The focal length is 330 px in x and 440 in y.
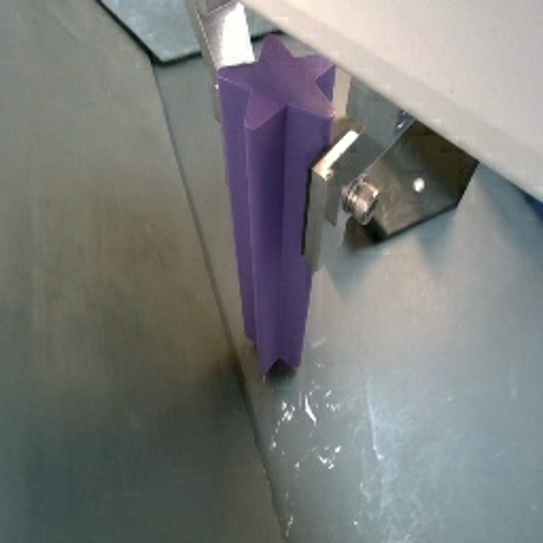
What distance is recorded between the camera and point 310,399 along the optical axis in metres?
0.224

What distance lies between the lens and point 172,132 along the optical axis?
0.352m

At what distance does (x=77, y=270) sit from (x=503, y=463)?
0.873ft

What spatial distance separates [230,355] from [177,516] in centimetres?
9.1

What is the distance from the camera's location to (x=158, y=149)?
303mm

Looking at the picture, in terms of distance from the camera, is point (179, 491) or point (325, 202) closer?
point (325, 202)

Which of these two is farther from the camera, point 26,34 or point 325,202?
point 26,34

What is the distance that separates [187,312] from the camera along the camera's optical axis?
0.220 m

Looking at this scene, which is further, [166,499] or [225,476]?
[225,476]

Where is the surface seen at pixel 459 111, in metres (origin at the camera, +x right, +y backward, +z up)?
(0.038, -0.065, 0.024)

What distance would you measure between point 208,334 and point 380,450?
0.408 feet

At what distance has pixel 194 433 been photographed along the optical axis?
17.6 cm

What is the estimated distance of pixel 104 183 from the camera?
22.9 centimetres

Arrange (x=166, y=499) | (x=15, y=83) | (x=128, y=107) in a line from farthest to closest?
1. (x=128, y=107)
2. (x=15, y=83)
3. (x=166, y=499)

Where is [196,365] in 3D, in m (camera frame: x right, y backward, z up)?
(-0.042, -0.201, -0.043)

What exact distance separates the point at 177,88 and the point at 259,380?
0.286 meters

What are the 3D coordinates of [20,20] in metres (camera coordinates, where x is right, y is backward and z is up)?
(-0.195, -0.262, 0.150)

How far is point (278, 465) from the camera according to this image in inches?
8.14

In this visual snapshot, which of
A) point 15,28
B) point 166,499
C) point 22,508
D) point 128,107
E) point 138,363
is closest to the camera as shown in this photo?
point 22,508

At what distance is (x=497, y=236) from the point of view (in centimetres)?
28.1

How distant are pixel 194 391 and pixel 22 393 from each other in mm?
83

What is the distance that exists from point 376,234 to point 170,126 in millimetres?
231

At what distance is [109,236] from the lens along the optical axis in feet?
0.678
